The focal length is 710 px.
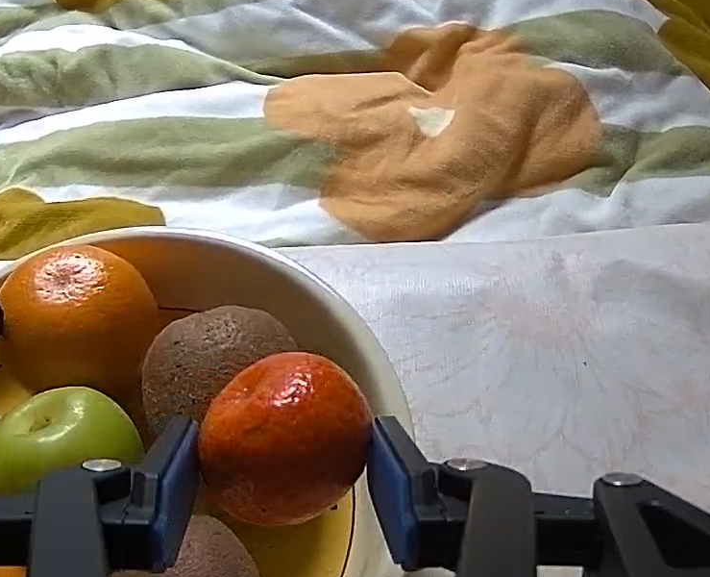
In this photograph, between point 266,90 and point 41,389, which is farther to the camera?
point 266,90

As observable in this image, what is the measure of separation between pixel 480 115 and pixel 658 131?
0.158 meters

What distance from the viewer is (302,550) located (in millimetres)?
211

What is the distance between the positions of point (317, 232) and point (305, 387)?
0.405m

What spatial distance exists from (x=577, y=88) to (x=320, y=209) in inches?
9.73

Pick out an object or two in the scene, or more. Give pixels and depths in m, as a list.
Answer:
- tangerine (284, 438): 0.127 m
- quilt (268, 58): 0.675 m
- bowl (345, 308): 0.232 m
- sheet (604, 365): 0.248 m
- kiwi (215, 351): 0.211 m

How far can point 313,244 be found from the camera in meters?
0.525

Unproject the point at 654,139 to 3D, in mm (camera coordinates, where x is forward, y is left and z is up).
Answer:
(563, -257, 123)

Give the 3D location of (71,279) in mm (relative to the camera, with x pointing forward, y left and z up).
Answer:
(229, 95, 3)

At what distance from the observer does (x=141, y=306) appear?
23.5cm

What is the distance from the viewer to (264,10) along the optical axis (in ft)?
2.255

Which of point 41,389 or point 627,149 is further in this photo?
point 627,149

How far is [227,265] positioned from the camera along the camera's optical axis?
0.829 ft

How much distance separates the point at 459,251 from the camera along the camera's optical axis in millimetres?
296

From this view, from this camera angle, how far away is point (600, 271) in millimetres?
274

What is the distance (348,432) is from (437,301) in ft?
0.486

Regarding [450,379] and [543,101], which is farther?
[543,101]

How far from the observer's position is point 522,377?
9.82 inches
